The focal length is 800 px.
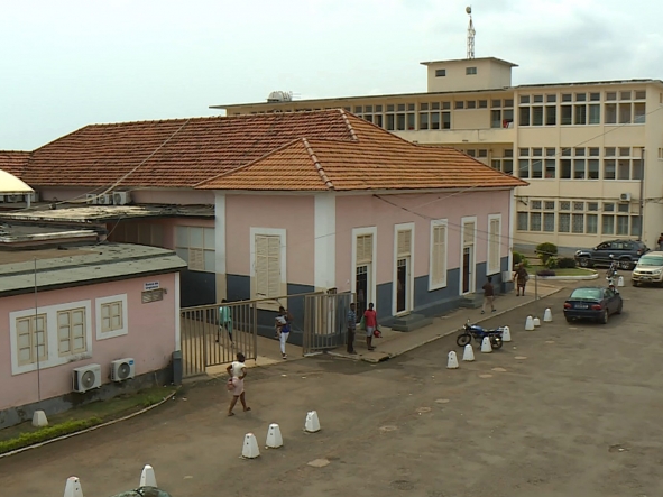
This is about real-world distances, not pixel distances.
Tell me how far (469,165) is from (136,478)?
23298 millimetres

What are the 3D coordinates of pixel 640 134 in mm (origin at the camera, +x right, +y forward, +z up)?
(17210, 45571, 6391)

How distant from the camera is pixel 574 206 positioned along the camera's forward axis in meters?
48.3

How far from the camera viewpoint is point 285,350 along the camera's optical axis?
23138 millimetres

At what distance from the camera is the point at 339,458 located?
574 inches

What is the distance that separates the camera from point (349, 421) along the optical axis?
55.3 feet

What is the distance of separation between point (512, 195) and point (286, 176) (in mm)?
14368

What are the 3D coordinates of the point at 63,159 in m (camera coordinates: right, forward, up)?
(-12.51, 37.05, 4.14)

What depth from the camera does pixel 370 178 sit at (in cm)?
2549

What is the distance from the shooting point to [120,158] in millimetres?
34610

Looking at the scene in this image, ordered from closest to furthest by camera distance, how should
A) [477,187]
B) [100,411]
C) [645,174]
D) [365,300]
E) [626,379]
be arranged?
[100,411] < [626,379] < [365,300] < [477,187] < [645,174]

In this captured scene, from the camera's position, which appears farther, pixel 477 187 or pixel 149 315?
pixel 477 187

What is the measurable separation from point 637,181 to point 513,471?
35750mm

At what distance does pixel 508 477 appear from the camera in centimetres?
1369

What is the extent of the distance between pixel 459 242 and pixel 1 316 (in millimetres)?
19194

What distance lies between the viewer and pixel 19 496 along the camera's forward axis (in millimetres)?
12823

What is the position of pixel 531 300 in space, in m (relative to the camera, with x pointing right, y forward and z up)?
(8.15, 33.18, -2.11)

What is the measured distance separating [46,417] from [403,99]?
4106 centimetres

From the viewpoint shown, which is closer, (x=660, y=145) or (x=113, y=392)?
(x=113, y=392)

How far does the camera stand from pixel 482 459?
47.7ft

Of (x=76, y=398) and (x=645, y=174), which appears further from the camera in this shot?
(x=645, y=174)

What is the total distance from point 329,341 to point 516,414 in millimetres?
7519

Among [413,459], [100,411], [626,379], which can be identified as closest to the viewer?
[413,459]
